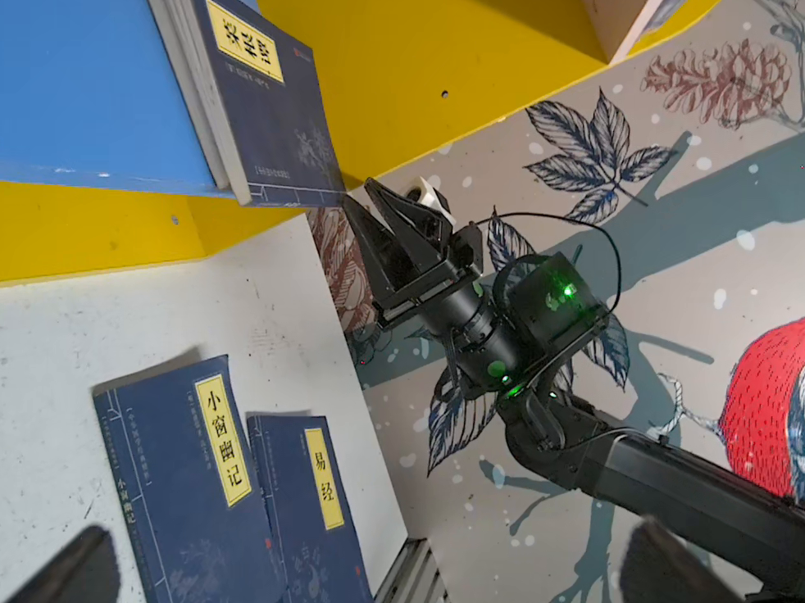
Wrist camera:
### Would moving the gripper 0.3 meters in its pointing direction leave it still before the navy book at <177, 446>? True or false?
False

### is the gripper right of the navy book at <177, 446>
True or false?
True

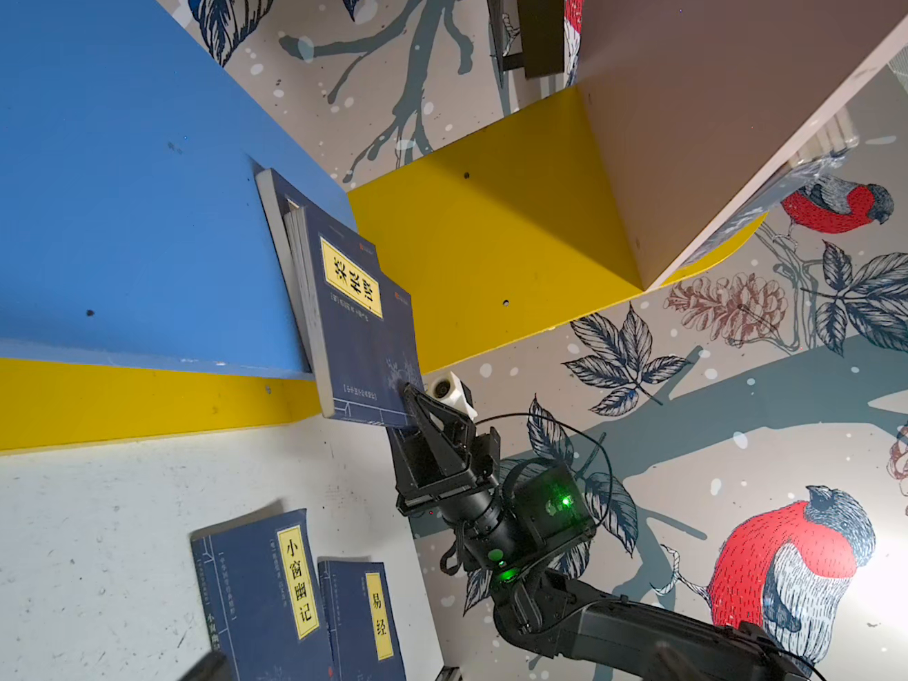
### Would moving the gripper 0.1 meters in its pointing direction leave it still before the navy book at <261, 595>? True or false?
True

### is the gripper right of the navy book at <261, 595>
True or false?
True

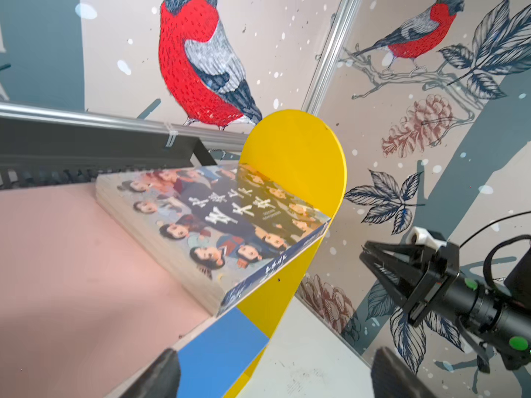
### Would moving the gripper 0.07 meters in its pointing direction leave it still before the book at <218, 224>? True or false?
True

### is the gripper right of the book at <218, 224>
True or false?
True

